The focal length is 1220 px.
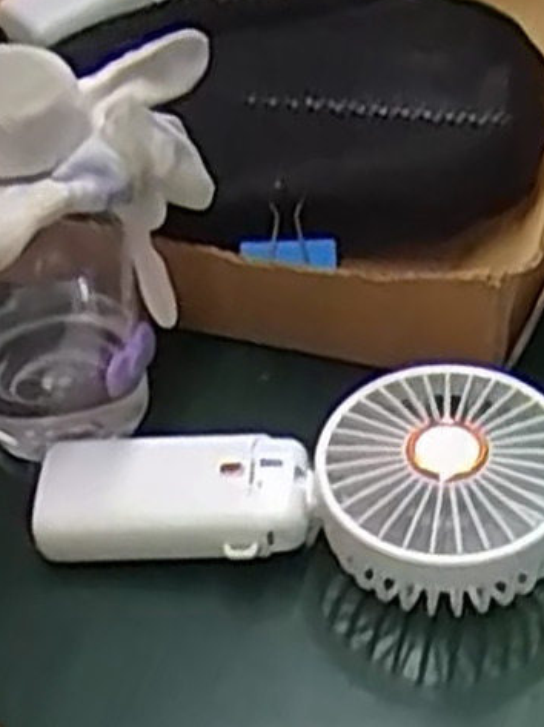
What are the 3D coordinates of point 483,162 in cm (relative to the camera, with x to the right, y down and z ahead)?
(9.0, -8.5, 53.2)

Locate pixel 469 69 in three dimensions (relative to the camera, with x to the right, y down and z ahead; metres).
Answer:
(0.083, -0.122, 0.527)

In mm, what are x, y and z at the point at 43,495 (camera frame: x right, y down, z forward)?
(-80, 47, 428)

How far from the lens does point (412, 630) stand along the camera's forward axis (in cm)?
43.0

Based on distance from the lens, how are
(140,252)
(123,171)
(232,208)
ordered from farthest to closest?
1. (232,208)
2. (140,252)
3. (123,171)

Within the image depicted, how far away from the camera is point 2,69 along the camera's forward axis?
37.2cm

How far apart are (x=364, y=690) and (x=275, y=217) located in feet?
0.663

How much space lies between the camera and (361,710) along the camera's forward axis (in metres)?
0.395

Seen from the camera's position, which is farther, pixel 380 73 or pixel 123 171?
pixel 380 73

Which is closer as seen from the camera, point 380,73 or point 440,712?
point 440,712

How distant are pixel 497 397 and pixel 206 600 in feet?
0.413

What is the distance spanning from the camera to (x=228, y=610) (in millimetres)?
426

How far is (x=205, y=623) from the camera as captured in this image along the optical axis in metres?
0.420

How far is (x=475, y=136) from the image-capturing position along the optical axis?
1.726 ft

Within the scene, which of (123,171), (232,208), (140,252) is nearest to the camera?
(123,171)

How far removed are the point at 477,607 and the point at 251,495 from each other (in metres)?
0.087

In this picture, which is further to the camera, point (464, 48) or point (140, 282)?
point (464, 48)

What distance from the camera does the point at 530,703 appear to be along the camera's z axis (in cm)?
39.6

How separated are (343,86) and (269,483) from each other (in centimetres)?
19.5

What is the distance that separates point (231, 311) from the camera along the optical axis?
482 mm

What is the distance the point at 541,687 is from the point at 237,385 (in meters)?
0.178

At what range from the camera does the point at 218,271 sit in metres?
0.465

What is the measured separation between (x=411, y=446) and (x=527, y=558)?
0.054 meters
